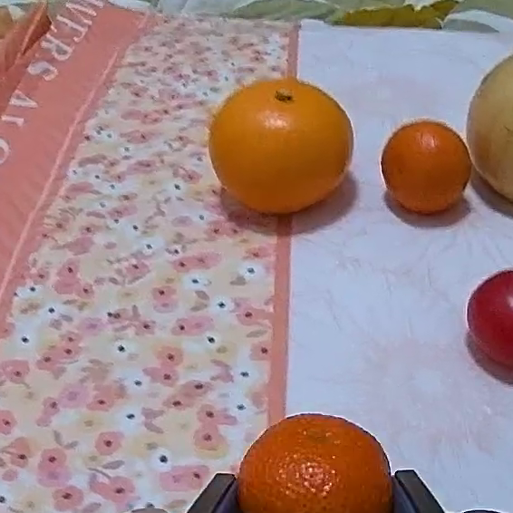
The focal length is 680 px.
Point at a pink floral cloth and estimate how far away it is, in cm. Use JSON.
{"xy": [99, 340], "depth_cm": 23.3}
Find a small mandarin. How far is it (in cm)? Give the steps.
Position in the image: (315, 488)
Endpoints: (239, 491), (391, 481)
Size in pixels = √((391 − 239)² + (491 − 481)²) = 152 px
Physical size ≈ 3.2 cm
Distance = focal length × physical size ÷ size in pixels = 680 × 3.2 ÷ 152 = 14.3 cm
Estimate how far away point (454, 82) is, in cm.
35.3
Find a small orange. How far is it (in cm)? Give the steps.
Position in the image: (426, 166)
Endpoints: (425, 120), (425, 216)
Size in pixels = 216 − 120 = 96 px
Physical size ≈ 3.9 cm
Distance = focal length × physical size ÷ size in pixels = 680 × 3.9 ÷ 96 = 27.6 cm
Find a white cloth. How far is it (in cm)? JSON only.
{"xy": [437, 393], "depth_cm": 21.6}
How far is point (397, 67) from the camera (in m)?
0.365
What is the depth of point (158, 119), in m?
0.334
